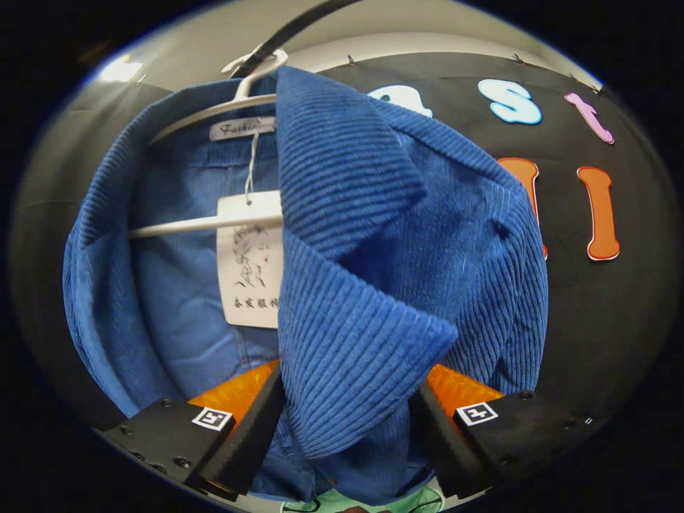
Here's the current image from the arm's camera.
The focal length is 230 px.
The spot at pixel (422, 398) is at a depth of 82 millimeters.
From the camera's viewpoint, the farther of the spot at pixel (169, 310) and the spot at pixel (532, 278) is the spot at pixel (169, 310).
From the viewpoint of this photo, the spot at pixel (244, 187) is 132 millimeters away.
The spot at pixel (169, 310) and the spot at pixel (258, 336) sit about 73 millimeters from each other.
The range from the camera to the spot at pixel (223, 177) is 130 millimeters.
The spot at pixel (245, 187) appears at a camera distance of 129 millimeters.
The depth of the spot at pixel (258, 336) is 141 millimeters.
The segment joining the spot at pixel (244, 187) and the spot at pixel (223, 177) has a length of 20 millimeters.
